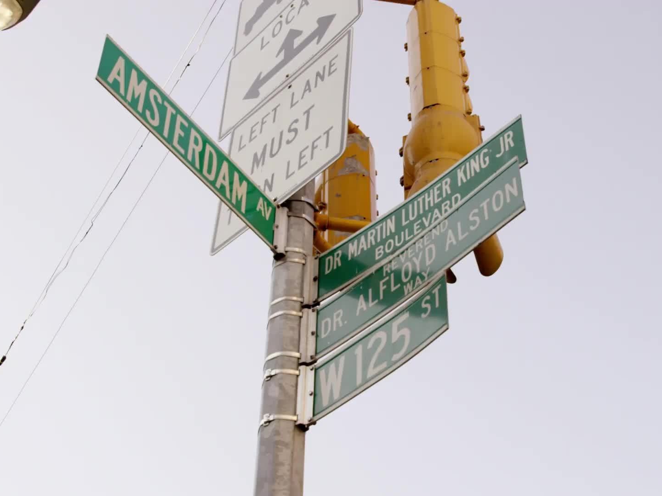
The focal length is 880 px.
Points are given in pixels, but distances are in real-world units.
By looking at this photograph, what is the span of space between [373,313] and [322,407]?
49 cm

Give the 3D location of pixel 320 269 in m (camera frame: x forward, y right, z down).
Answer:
(4.36, -0.05, 0.11)

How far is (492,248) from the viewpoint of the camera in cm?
466

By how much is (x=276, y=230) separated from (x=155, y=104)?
90 cm

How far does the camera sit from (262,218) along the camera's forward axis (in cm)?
425

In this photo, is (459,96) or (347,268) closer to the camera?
(347,268)

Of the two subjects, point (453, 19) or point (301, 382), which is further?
point (453, 19)

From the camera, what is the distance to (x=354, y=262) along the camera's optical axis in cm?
425

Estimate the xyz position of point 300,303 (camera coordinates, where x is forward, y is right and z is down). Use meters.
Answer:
(4.19, -0.14, 0.27)

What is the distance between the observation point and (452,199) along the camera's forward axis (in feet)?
13.5

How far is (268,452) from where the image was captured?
12.1 feet

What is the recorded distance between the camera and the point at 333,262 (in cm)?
434

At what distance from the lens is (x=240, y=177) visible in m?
4.14

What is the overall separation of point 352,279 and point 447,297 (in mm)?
490

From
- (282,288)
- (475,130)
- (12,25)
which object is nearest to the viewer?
(12,25)

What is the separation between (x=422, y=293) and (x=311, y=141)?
99 centimetres

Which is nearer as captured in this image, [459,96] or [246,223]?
[246,223]

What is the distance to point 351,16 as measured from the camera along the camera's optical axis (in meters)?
4.58

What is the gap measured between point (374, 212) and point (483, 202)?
6.37ft

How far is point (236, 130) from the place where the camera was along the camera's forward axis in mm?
4937

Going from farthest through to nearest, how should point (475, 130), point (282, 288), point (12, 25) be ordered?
point (475, 130) → point (282, 288) → point (12, 25)

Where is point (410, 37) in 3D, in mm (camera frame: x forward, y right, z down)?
(5961, 542, -1429)

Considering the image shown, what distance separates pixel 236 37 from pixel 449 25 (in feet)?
4.76
